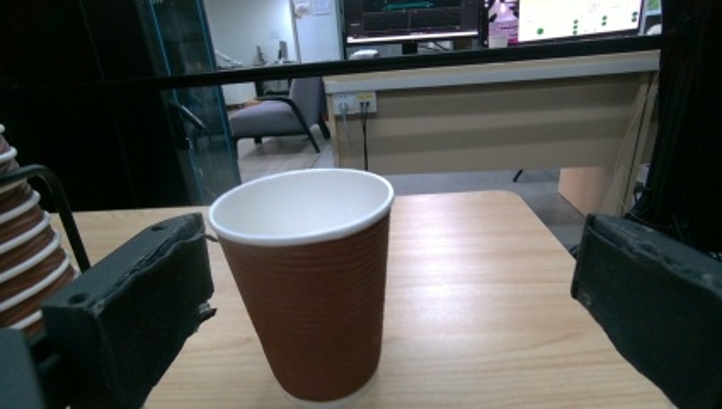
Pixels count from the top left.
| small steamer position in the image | small steamer not visible |
| the spot at 581,34 distance from the spot at 615,207 | 2.5 ft |
| cup position in the image | 303,282 |
| measured depth of the spot at 126,140 | 4.4 ft |
